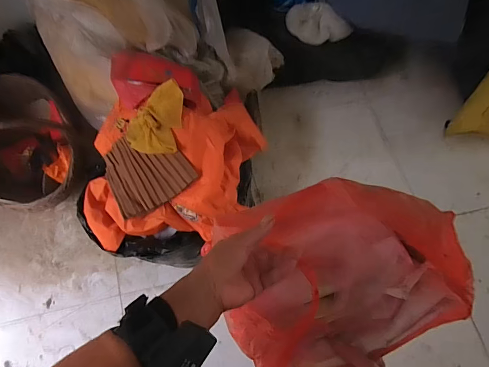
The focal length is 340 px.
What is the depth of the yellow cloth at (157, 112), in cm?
93.8
